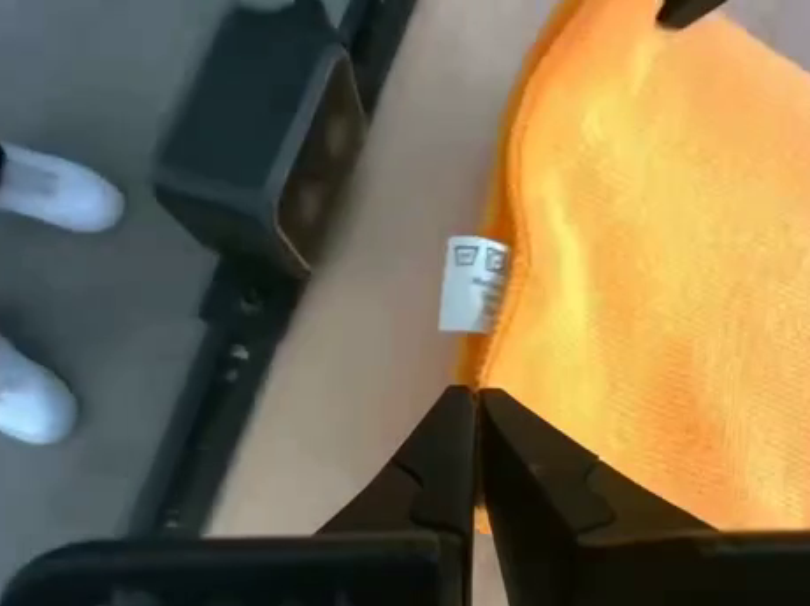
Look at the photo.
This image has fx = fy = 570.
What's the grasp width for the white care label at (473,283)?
1.2 cm.

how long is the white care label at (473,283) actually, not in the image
1.9 cm.

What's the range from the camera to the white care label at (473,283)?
11.5 cm.

